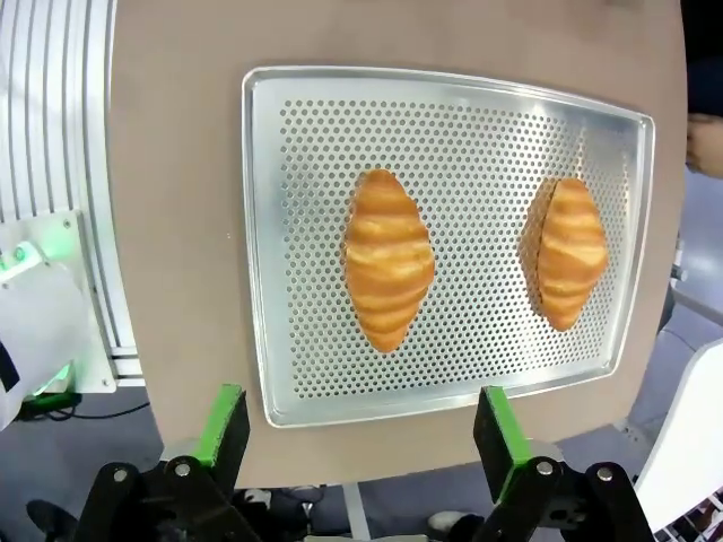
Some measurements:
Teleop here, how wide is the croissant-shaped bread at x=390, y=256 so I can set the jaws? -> About 2.6 inches.
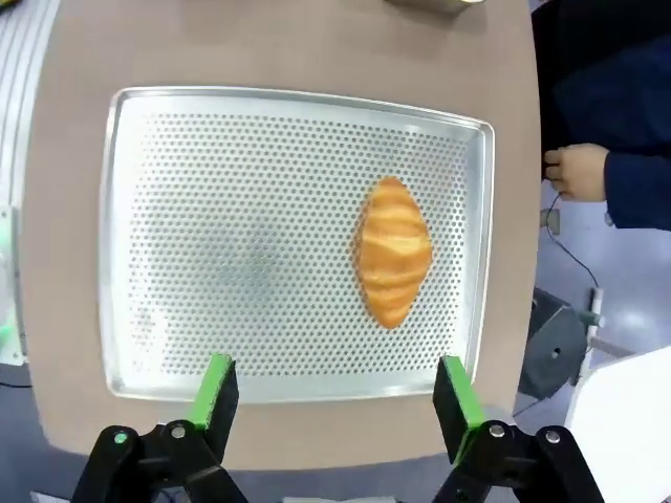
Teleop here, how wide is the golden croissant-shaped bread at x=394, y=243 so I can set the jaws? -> About 2.7 inches.
